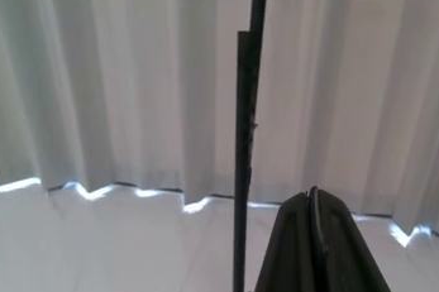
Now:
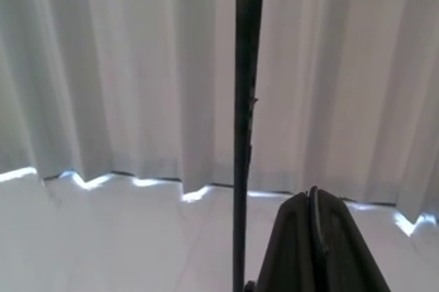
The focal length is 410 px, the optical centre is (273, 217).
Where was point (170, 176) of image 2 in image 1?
[171, 187]
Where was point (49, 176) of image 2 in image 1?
[53, 186]
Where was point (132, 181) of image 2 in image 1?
[134, 192]
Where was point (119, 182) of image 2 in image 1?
[122, 193]
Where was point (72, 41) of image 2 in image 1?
[77, 56]
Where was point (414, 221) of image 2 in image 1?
[409, 233]
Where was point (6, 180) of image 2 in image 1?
[12, 190]
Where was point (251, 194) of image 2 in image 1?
[251, 204]
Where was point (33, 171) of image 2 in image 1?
[37, 181]
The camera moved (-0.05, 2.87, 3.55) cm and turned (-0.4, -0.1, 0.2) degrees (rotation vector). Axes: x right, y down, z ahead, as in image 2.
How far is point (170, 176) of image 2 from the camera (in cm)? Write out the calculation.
Match in image 1: (171, 187)
Lens distortion: small
Corrected for the turn = (171, 187) rotated by (0.4, 0.1, -0.2) degrees = (172, 184)
Shift in y = 184 - 176 = 8 px, too small to triangulate
Depth by eye ≈ 155.6 cm
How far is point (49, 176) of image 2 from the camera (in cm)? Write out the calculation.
Match in image 1: (53, 186)
Lens distortion: small
Corrected for the turn = (53, 186) rotated by (0.4, 0.1, -0.2) degrees = (54, 184)
Shift in y = 184 - 176 = 8 px, too small to triangulate
Depth by eye ≈ 151.4 cm
